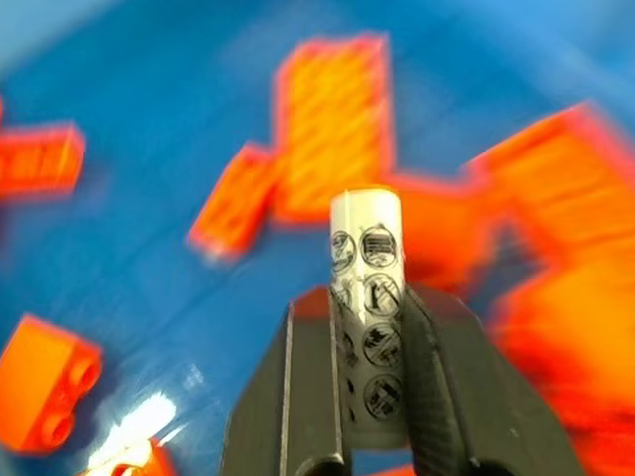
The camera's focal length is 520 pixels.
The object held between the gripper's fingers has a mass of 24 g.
Which one is closer to the lens, the battery located at <365, 298> or the surface at <609, 262>, in this image? battery located at <365, 298>
How far is the surface at <211, 312> from the battery located at <365, 298> in millimetres? Just the number. 71
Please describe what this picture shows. A dark two-fingered gripper holds a white cylindrical object printed with black circular symbols, above a blue surface scattered with orange-red toy bricks.
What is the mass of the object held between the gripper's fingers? 24 g
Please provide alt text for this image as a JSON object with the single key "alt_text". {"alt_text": "A gripper holding a white cylinder with black circular symbols over orange-red toy bricks on a blue surface."}
Give me the depth of the surface at <211, 312>. (Unit: millimetres) Just the number. 149
Which is at a greater distance from the camera, the surface at <36, 388> or the surface at <472, 365>? surface at <36, 388>
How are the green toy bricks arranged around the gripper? The bricks are orange-red, not green.
